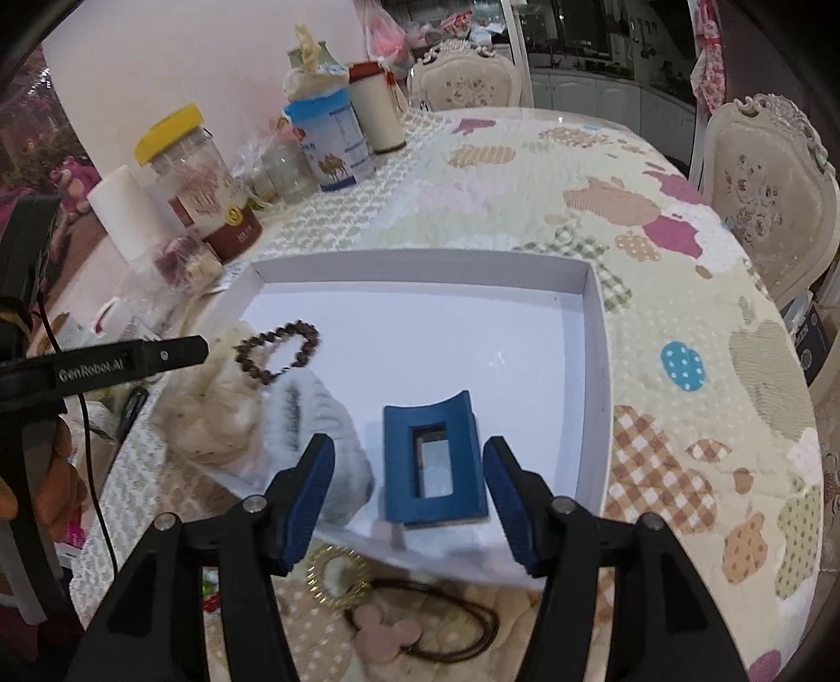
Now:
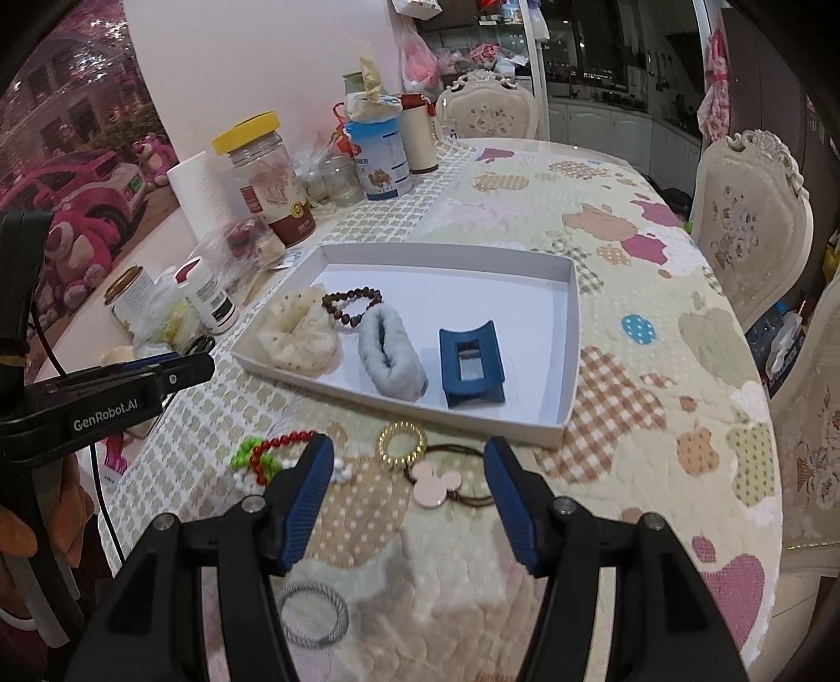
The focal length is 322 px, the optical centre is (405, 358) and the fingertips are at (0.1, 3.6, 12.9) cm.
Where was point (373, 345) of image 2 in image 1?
[280, 443]
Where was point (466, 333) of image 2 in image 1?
[429, 409]
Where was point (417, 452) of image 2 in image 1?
[360, 587]
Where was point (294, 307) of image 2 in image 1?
[210, 359]
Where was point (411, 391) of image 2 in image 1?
[343, 507]
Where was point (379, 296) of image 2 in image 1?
[315, 334]
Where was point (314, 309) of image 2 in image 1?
[229, 364]
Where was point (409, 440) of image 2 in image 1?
[350, 567]
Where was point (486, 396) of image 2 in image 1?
[457, 518]
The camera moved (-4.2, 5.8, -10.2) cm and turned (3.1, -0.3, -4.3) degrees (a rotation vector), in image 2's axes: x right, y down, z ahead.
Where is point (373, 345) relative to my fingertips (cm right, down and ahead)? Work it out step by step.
Match in image 1: (280, 443)
Lens distortion: small
Without the rotation = (280, 443) rotated by (-3.1, 0.3, 4.3) degrees = (273, 452)
Parallax in y = 452 − 345 = 107 px
Pixels from centre = 452 − 358 = 94 px
Depth = (focal length × move down − pixels from centre × move ahead) ÷ parallax = (322 × 5.8 − 94 × (-10.2)) ÷ 107 = (1867.6 − (-958.8)) ÷ 107 = 2826.4 ÷ 107 = 26.4 cm
Right of the camera = (x − centre x) × depth ÷ focal length = (373 − 405) × 26.4 ÷ 322 = -2.6 cm
Down from the camera = (y − centre y) × depth ÷ focal length = (345 − 358) × 26.4 ÷ 322 = -1.1 cm
Offset = (right, down, depth) − fingertips = (-2.6, -1.1, 26.4) − (0.1, 3.6, 12.9) = (-2.7, -4.7, 13.5) cm
Between the fingers? no
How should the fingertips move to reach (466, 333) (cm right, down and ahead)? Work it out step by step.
Match in image 1: (429, 409)
Lens distortion: small
Without the rotation = (429, 409) rotated by (-3.1, 0.3, 4.3) degrees = (426, 429)
Parallax in y = 429 − 333 = 96 px
Pixels from centre = 429 − 358 = 71 px
Depth = (focal length × move down − pixels from centre × move ahead) ÷ parallax = (322 × 5.8 − 71 × (-10.2)) ÷ 96 = (1867.6 − (-724.2)) ÷ 96 = 2591.8 ÷ 96 = 27.0 cm
Right of the camera ≈ 5.3 cm
Down from the camera ≈ -2.1 cm
Offset = (right, down, depth) − fingertips = (5.3, -2.1, 27.0) − (0.1, 3.6, 12.9) = (5.2, -5.7, 14.1) cm
Between the fingers? no
